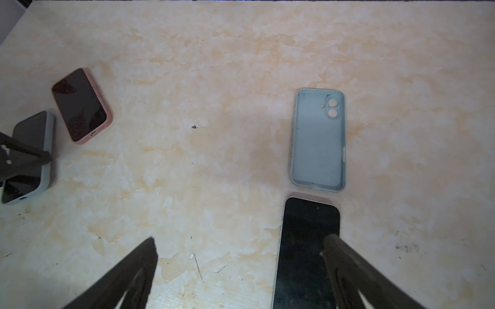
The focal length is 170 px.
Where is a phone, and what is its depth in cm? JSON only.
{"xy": [85, 112], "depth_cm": 31.7}
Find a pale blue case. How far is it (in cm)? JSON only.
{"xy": [318, 139], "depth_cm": 26.5}
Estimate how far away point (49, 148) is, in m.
0.303
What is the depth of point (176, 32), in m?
0.369
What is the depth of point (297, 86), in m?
0.298
